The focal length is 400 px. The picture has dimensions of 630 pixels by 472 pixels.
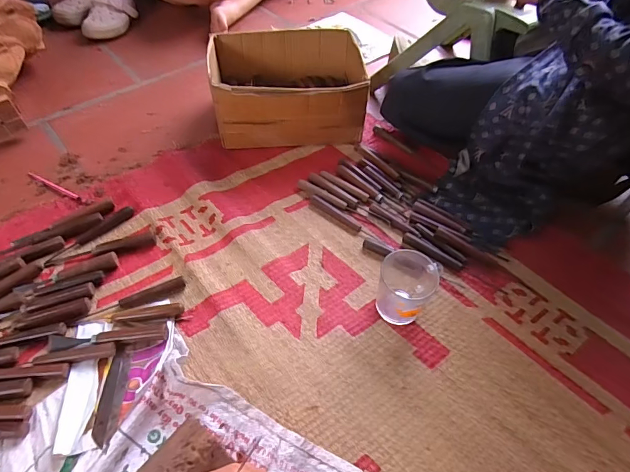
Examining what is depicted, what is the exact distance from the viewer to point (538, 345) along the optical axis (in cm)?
64.2

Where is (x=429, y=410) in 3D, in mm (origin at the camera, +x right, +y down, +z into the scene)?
(165, 252, 578)

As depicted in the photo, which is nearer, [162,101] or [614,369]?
[614,369]

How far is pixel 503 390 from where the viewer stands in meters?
0.598

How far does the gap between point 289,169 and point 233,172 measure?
4.68 inches

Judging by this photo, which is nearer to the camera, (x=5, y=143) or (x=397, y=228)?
(x=397, y=228)

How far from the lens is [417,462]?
1.768 feet

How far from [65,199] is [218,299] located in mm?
396

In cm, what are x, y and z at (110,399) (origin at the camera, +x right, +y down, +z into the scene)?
(-29.0, 23.1, 57.1)

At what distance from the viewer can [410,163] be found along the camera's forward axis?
904 millimetres

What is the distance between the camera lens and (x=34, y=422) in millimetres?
550

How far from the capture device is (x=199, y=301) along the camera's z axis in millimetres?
672

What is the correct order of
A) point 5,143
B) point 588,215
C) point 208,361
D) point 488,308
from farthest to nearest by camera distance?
point 5,143
point 588,215
point 488,308
point 208,361

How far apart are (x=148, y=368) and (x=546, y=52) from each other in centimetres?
85.4

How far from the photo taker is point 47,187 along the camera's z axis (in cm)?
81.9

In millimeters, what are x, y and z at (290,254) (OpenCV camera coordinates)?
(-44, 34, 736)

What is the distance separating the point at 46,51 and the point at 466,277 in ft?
3.956

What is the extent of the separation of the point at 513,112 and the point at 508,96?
1.29 inches

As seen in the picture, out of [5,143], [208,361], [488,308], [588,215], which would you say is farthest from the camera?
[5,143]

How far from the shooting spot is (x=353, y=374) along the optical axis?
1.994ft

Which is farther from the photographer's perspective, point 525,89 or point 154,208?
point 154,208

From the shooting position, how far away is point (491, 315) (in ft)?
2.192

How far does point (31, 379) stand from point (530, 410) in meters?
0.716
